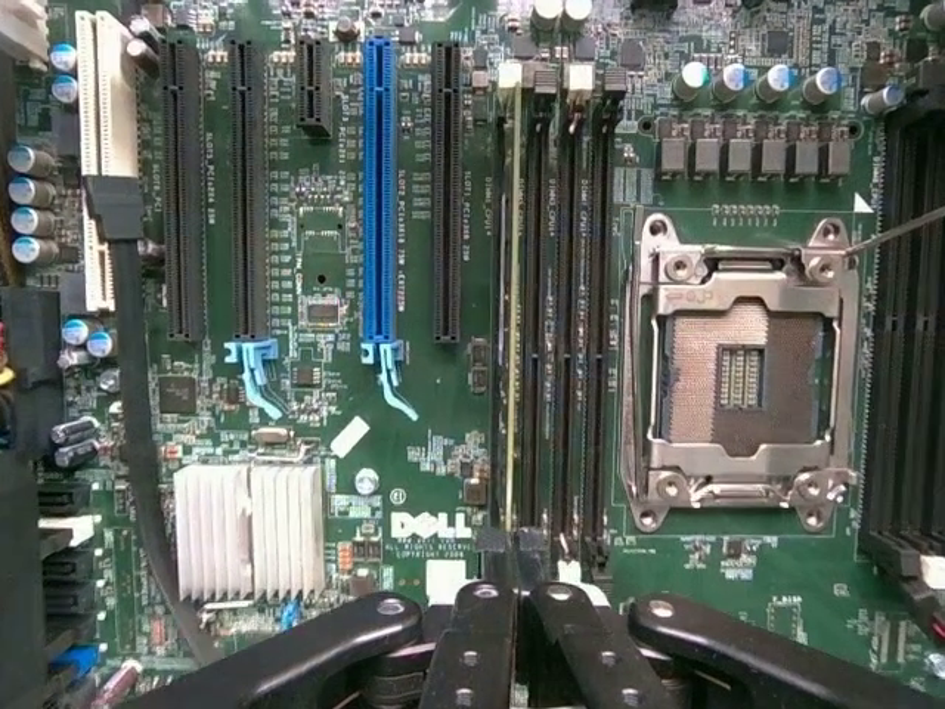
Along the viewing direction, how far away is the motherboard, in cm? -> 18.5 cm
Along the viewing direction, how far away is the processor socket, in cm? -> 18.6 cm
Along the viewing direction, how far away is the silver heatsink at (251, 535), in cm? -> 18.5 cm
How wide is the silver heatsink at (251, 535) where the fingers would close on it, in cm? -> 4.5 cm
